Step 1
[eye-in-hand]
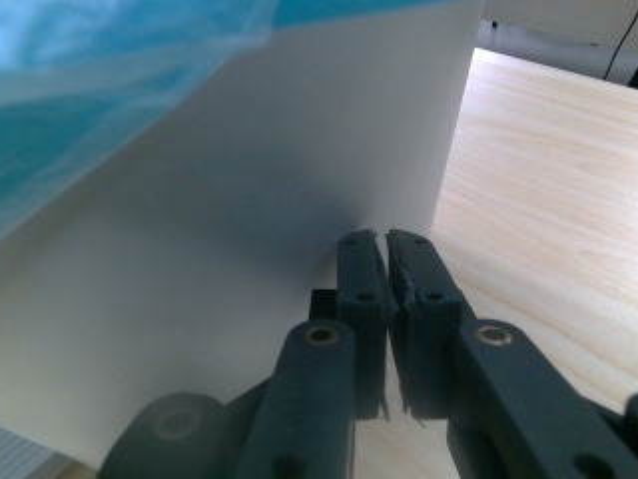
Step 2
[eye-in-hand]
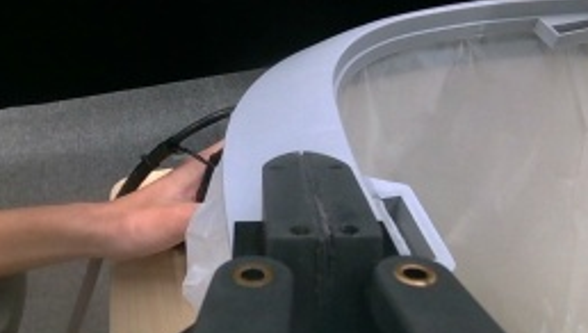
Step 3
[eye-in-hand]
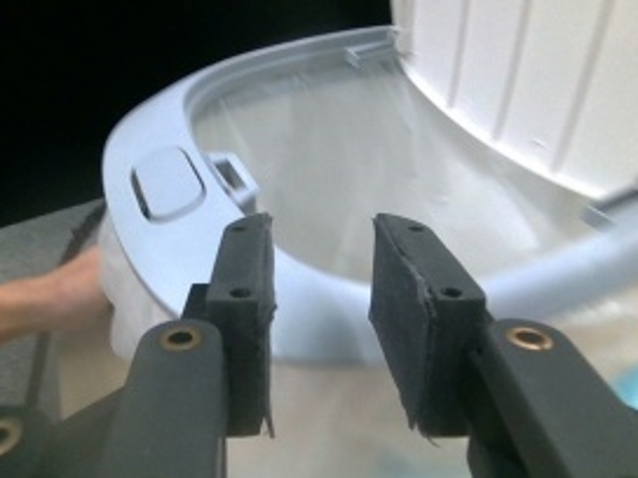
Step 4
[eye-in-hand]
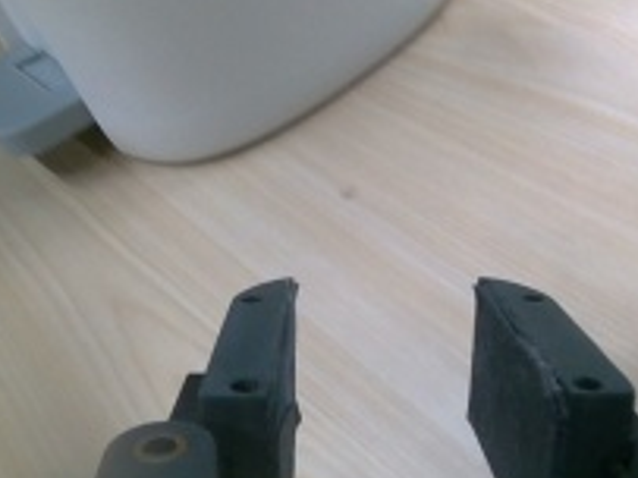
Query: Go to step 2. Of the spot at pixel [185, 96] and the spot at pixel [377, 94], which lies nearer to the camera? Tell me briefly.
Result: The spot at pixel [377, 94] is in front.
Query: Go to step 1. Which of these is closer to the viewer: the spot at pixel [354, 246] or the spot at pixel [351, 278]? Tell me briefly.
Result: The spot at pixel [351, 278] is in front.
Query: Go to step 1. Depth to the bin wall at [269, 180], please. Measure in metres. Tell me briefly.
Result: The depth is 0.095 m.
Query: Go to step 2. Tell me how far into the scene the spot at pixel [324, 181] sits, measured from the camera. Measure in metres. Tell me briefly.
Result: It's roughly 0.102 m from the lens.
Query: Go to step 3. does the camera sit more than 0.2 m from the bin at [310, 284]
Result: no
